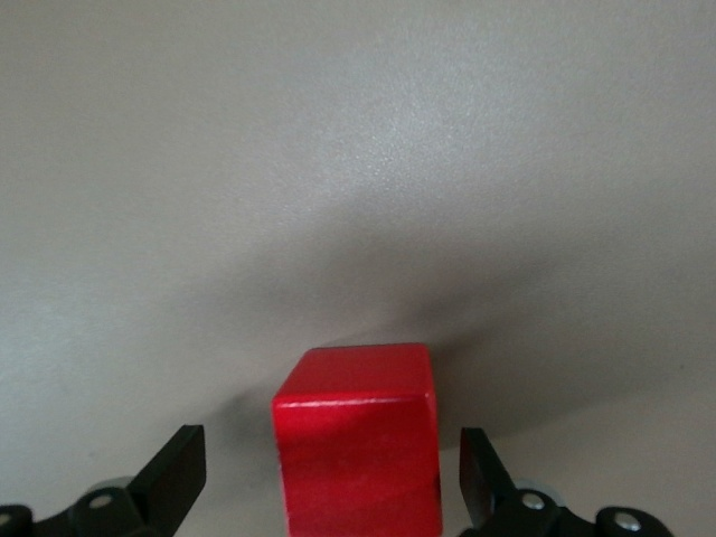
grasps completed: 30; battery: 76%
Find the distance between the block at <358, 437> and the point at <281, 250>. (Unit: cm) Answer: 7.7 cm
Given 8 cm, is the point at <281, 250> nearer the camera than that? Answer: no
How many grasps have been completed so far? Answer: 30 grasps
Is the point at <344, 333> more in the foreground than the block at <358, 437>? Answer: no
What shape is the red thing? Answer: It is a box shape with flat faces and slightly rounded edges.
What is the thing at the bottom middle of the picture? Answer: A red block
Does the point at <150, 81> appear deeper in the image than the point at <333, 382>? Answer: yes
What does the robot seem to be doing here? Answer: Picking up or placing a block
